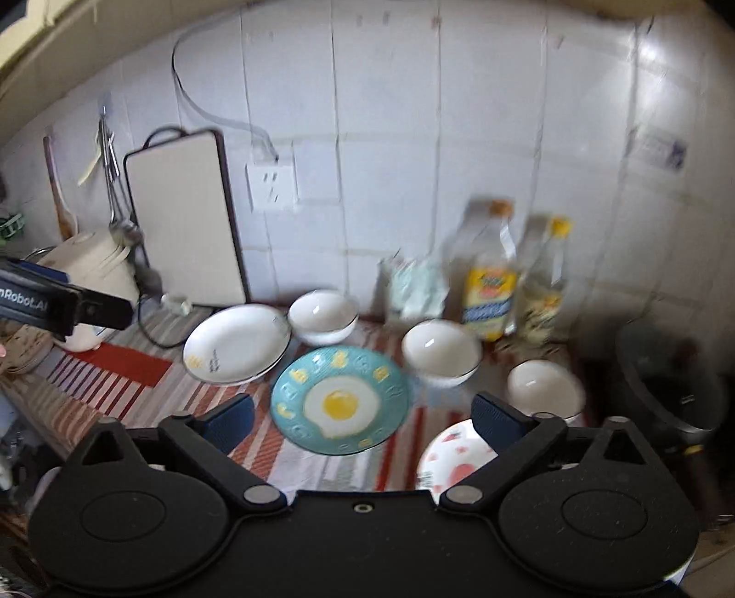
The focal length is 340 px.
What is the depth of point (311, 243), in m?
0.589
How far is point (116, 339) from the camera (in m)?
0.617
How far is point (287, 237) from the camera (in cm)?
59.2
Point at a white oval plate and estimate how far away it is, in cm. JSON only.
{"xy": [235, 345], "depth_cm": 58.9}
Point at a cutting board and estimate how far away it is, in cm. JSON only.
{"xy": [177, 179], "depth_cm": 53.2}
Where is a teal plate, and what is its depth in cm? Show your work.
Position in the image: (340, 399)
Edge pixels: (271, 400), (410, 400)
Size in the image = 410 - 271 = 139 px
Real size ≈ 19.6 cm
Depth = focal length × real size / size in the image = 340 × 19.6 / 139 = 47.9 cm
